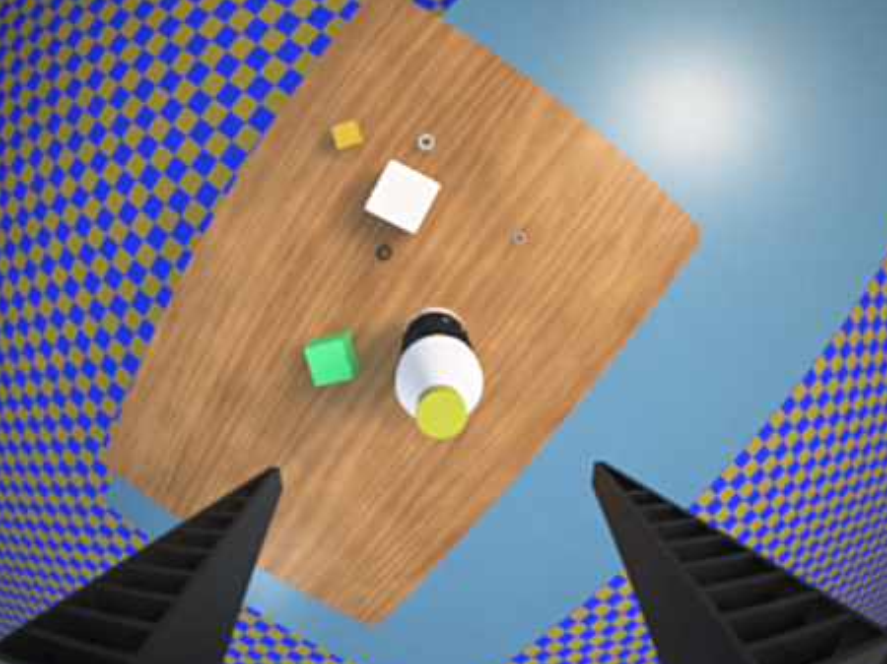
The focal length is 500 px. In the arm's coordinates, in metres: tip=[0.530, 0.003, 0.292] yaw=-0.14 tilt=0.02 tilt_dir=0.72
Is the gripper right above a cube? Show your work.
Cube: pixel (403, 196)
Spot straight below the gripper: (428, 299)
Error right in the picture ≈ -0.019 m
Error up in the picture ≈ 0.092 m
Picture right, in the arm's axes = (cos(yaw), sin(yaw)) = (cos(-0.14), sin(-0.14)) = (0.990, -0.140)
Picture up, in the arm's axes = (-sin(yaw), cos(yaw)) = (0.140, 0.990)
Move = error right × picture right + error up × picture up = -0.019 × (0.990, -0.140) + 0.092 × (0.140, 0.990) = (-0.006, 0.094) m
New position = tip + move = (0.530, 0.003) + (-0.006, 0.094) = (0.524, 0.097) m
Length of the move = √((-0.006)² + 0.094²) = 0.094 m
Lined up (within 0.02 m)? 0.094 ≥ 0.02, so no
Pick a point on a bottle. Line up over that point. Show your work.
Bottle: pixel (438, 373)
Spot straight below the gripper: (428, 299)
Error right in the picture ≈ 0.005 m
Error up in the picture ≈ -0.022 m
Picture right, in the arm's axes = (cos(yaw), sin(yaw)) = (cos(-0.14), sin(-0.14)) = (0.990, -0.140)
Picture up, in the arm's axes = (-sin(yaw), cos(yaw)) = (0.140, 0.990)
Move = error right × picture right + error up × picture up = 0.005 × (0.990, -0.140) + (-0.022) × (0.140, 0.990) = (0.002, -0.022) m
New position = tip + move = (0.530, 0.003) + (0.002, -0.022) = (0.532, -0.019) m
Length of the move = √(0.002² + (-0.022)²) = 0.022 m
Lined up before moving (within 0.02 m)? 0.022 ≥ 0.02, so no
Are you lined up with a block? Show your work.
Block: pixel (332, 359)
Spot straight below the gripper: (428, 299)
Error right in the picture ≈ -0.086 m
Error up in the picture ≈ -0.045 m
Picture right, in the arm's axes = (cos(yaw), sin(yaw)) = (cos(-0.14), sin(-0.14)) = (0.990, -0.140)
Picture up, in the arm's axes = (-sin(yaw), cos(yaw)) = (0.140, 0.990)
Move = error right × picture right + error up × picture up = -0.086 × (0.990, -0.140) + (-0.045) × (0.140, 0.990) = (-0.091, -0.033) m
New position = tip + move = (0.530, 0.003) + (-0.091, -0.033) = (0.439, -0.030) m
Length of the move = √((-0.091)² + (-0.033)²) = 0.097 m
Lined up (within 0.02 m)? 0.097 ≥ 0.02, so no
